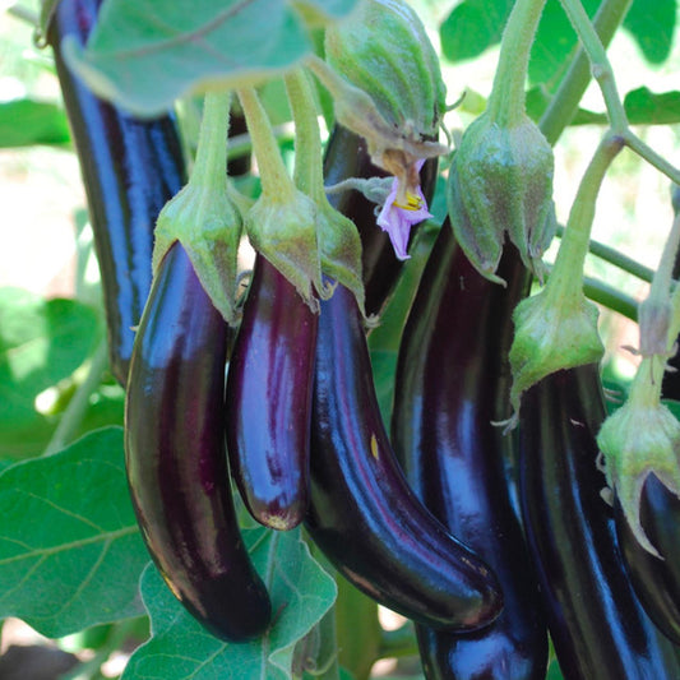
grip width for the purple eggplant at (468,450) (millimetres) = 50
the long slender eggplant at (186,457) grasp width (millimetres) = 38
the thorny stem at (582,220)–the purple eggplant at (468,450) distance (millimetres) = 121
